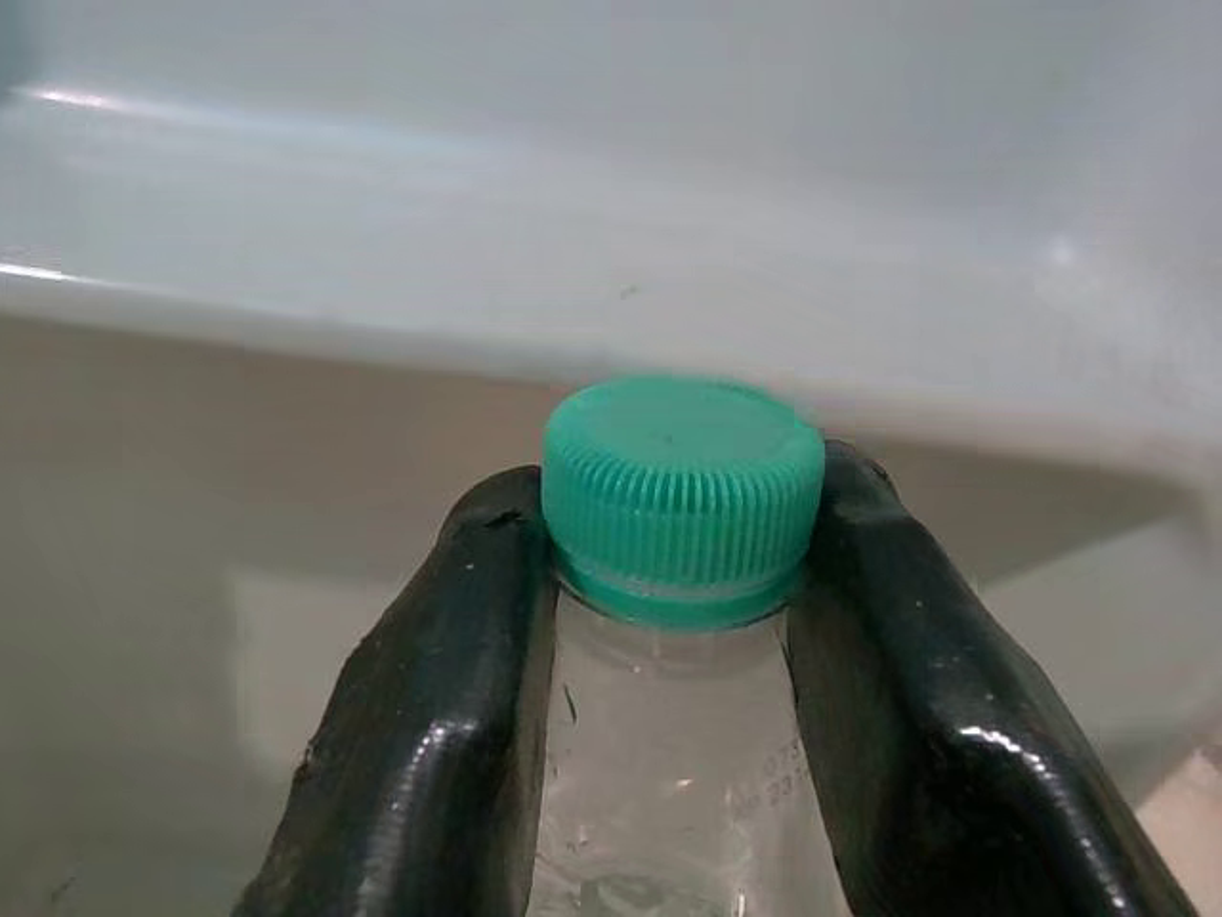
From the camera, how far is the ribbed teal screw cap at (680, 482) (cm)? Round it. About 7 cm from the camera.
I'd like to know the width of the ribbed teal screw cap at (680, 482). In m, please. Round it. 0.03 m, roughly.
